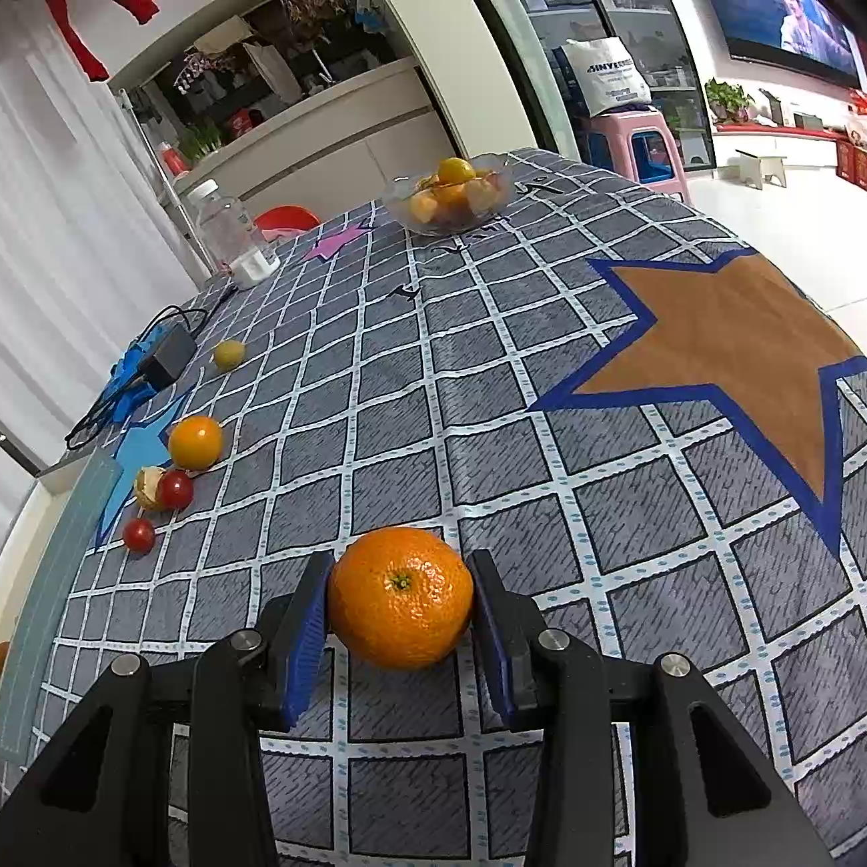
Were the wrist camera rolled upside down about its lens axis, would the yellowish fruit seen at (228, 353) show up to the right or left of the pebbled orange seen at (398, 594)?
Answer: right
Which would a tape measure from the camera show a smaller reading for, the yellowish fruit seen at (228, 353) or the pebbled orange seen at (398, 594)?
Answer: the pebbled orange
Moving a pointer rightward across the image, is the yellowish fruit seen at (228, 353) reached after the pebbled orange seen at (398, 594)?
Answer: no
